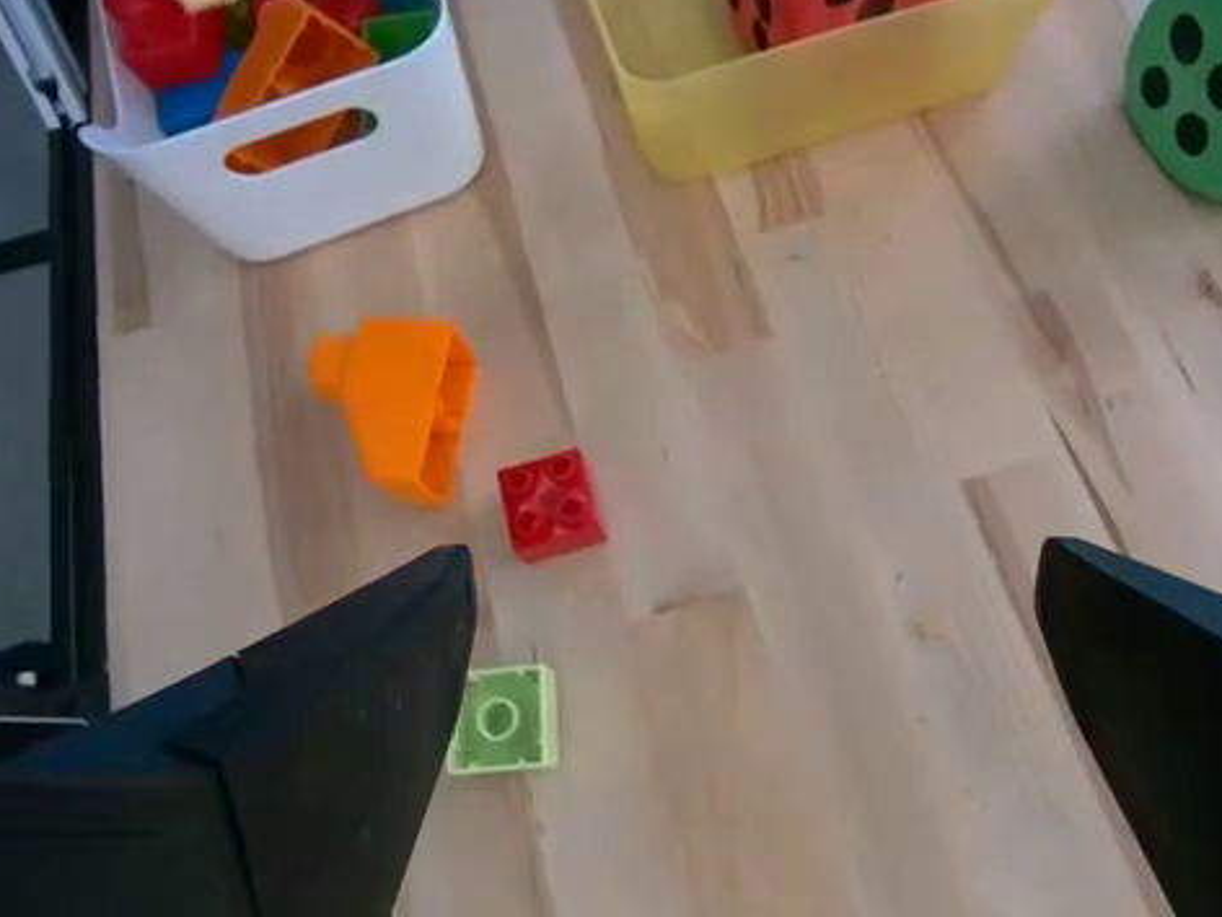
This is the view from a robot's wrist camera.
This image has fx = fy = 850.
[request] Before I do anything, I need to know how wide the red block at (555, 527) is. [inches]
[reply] 1.2
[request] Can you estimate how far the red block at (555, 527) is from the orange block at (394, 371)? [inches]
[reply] 3.3
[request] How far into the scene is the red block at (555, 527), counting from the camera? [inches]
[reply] 11.6
